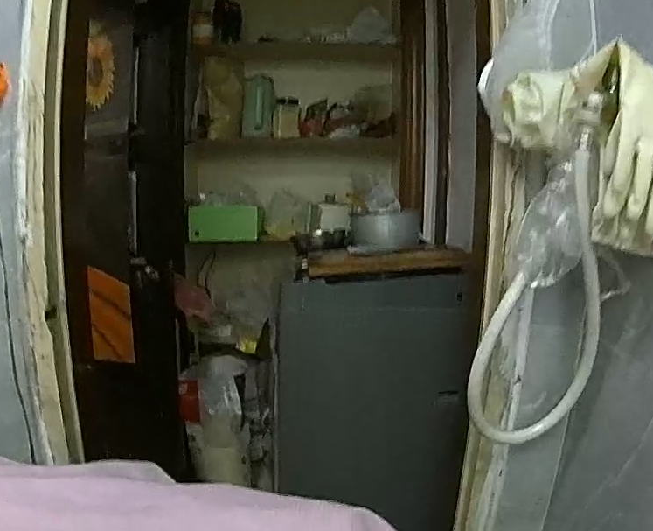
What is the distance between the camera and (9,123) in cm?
71.1

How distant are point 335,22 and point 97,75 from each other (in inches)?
39.55

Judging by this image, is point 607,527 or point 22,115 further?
point 22,115

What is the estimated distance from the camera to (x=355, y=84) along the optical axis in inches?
80.97

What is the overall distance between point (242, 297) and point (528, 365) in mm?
1475

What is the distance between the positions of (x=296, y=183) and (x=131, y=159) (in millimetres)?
710

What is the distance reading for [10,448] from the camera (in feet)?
2.514

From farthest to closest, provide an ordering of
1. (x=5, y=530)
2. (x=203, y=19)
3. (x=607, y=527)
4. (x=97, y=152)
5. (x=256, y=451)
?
(x=203, y=19), (x=256, y=451), (x=97, y=152), (x=607, y=527), (x=5, y=530)

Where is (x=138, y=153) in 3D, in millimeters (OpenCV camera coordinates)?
(-562, -363, 1564)

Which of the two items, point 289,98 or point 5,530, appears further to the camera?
point 289,98

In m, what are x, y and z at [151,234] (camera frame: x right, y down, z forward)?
(-0.534, -0.112, 1.610)

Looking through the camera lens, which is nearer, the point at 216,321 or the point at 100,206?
the point at 100,206

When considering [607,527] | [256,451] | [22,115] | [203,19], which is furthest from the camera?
[203,19]

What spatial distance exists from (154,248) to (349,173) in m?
0.833

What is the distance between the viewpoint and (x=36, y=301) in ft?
2.459

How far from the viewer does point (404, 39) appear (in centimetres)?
189.9

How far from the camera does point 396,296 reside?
3.727 feet

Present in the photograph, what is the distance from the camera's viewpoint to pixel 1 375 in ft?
2.470

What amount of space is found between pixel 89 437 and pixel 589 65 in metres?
0.962

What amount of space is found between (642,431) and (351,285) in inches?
26.66

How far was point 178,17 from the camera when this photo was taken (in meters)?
1.606

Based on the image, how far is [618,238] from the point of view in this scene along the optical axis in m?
0.547

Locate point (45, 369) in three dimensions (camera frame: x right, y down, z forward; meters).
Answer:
(-0.448, 0.147, 0.762)
